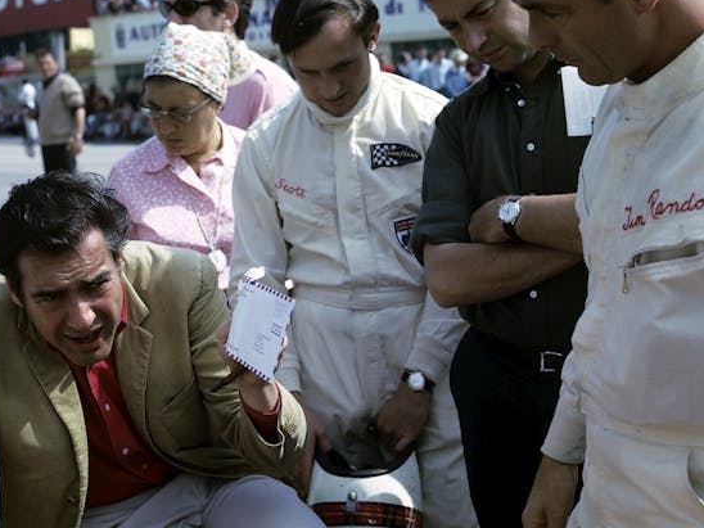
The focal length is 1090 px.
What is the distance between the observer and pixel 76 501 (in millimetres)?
2754

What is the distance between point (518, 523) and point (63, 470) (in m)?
1.15

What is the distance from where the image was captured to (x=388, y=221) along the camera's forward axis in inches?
122

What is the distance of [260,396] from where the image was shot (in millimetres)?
2674

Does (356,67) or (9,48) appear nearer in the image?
(356,67)

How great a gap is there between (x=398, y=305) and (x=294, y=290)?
1.09ft

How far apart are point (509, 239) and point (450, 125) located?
38 cm

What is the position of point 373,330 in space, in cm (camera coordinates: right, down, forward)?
(6, 19, 311)

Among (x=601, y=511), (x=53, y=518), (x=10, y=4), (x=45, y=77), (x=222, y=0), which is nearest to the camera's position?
(x=601, y=511)

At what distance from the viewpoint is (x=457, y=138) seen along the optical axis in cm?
274

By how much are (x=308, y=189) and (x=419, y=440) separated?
0.78 m

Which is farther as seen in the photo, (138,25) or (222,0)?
(138,25)

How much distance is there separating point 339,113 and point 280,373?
769mm

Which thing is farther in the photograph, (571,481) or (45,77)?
(45,77)

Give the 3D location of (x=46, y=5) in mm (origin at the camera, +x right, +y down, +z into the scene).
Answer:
(-11582, -9802, 41635)

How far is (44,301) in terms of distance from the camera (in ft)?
8.64

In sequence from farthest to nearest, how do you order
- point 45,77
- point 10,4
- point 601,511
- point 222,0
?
1. point 10,4
2. point 45,77
3. point 222,0
4. point 601,511

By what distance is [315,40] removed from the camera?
10.2ft

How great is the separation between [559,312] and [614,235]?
767 millimetres

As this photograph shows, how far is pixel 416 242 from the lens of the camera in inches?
107

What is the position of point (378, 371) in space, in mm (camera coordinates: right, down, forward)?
(75, 308, 3124)

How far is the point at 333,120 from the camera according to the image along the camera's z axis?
3.16 m

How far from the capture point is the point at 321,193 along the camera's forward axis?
3.14 m
